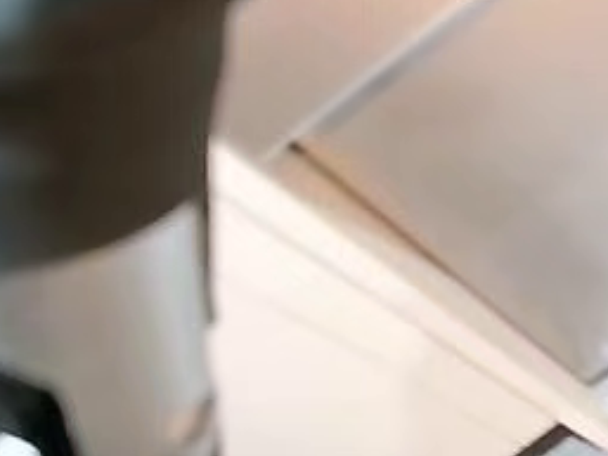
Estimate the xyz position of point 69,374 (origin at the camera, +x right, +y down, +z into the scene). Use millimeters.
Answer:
(-20, 12, 70)

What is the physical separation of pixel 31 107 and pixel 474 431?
0.79 metres

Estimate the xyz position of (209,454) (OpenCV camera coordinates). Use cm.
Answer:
(-1.1, 2.7, 9.8)

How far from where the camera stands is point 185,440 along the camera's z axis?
0.09 metres

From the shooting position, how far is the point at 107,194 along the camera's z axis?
58mm

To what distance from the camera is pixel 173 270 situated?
0.224ft

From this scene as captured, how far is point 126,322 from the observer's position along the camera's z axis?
0.223ft

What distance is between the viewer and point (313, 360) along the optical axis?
0.68 m

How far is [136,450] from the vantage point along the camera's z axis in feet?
0.26

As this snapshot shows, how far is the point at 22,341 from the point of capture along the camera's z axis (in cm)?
6.6

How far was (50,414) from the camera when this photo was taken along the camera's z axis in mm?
73

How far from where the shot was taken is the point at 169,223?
0.06 metres

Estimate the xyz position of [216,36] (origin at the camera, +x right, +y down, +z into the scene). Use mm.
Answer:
(-10, -21, 82)
